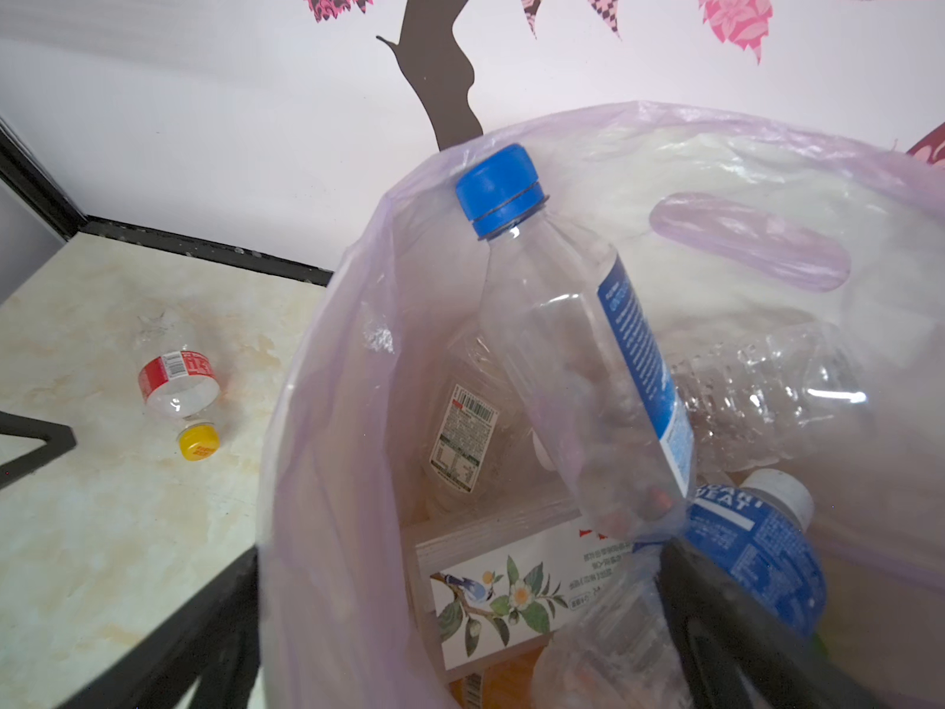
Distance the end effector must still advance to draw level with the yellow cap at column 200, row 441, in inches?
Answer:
8.8 inches
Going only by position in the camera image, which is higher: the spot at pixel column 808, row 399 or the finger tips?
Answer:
the spot at pixel column 808, row 399
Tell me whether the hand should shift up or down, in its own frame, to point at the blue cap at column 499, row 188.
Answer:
up
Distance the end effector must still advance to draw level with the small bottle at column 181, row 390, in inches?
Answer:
10.0 inches
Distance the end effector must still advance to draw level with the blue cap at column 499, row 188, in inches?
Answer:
2.9 inches
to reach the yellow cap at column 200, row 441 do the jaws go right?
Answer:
no
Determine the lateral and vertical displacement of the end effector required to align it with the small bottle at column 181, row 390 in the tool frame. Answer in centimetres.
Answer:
left 27.6 centimetres and down 12.1 centimetres
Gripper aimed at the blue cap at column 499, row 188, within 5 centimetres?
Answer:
no
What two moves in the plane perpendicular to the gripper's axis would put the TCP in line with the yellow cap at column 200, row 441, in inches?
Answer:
left 9.8 inches and down 6.0 inches
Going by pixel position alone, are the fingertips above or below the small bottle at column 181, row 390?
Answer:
below
